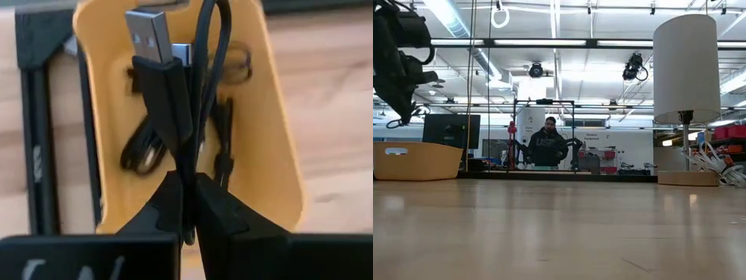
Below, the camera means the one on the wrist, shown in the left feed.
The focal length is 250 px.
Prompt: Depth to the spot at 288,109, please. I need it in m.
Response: About 0.274 metres.

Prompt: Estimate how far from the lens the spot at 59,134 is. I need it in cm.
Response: About 23.9 centimetres.

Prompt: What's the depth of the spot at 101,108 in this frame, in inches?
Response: About 8.3 inches.

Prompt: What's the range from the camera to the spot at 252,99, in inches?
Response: About 8.8 inches.

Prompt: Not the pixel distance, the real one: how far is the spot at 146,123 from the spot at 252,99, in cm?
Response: About 9.5 centimetres.

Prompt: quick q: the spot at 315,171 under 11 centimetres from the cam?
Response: No.

